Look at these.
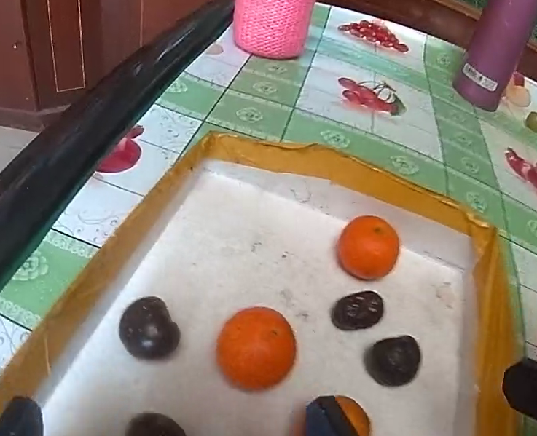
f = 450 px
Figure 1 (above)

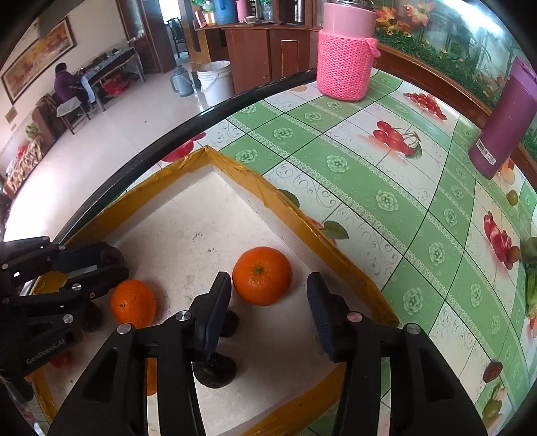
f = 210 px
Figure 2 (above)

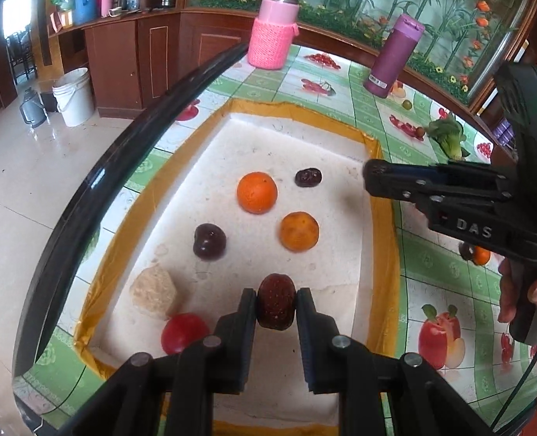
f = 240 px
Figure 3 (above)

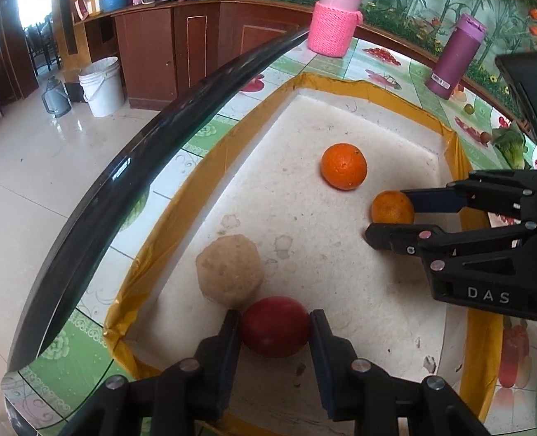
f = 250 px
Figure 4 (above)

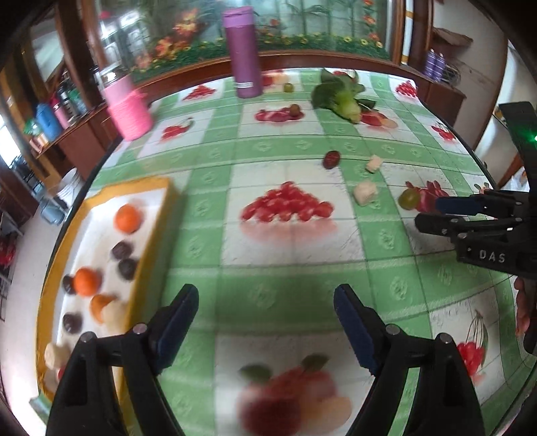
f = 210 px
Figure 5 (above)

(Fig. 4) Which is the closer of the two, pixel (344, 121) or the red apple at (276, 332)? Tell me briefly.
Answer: The red apple at (276, 332), by the look of it.
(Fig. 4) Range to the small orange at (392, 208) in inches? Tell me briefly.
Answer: I'd estimate 6.0 in.
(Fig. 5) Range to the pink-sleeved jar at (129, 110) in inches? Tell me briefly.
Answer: About 11.4 in.
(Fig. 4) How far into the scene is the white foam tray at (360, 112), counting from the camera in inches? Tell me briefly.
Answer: 9.8 in.
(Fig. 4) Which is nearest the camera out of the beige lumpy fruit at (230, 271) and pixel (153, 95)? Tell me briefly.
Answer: Should be the beige lumpy fruit at (230, 271).
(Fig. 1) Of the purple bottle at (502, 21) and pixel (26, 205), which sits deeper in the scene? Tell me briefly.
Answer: I'd go with the purple bottle at (502, 21).
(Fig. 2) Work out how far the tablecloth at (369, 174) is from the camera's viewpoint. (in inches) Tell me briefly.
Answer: The tablecloth at (369, 174) sits about 6.7 in away.
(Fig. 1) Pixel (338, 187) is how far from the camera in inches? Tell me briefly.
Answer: It's 10.3 in away.
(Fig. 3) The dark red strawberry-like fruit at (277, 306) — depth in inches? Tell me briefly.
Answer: Close to 4.2 in.
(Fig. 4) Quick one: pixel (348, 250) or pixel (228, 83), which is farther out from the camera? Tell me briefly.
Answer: pixel (228, 83)
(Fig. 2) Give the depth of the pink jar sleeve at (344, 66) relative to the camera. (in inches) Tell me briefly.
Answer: The depth is 7.4 in.
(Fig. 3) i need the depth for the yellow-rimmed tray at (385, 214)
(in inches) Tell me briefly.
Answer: 7.5 in, roughly.
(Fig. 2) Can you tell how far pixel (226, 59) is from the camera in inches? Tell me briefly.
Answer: About 55.4 in.
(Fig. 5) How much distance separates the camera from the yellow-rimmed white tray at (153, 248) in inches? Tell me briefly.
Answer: About 6.1 in.
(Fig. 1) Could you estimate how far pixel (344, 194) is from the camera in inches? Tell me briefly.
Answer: It's 10.3 in away.
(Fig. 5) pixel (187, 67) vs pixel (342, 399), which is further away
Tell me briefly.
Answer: Pixel (187, 67) is further away.
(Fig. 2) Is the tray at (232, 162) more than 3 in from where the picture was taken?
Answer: yep
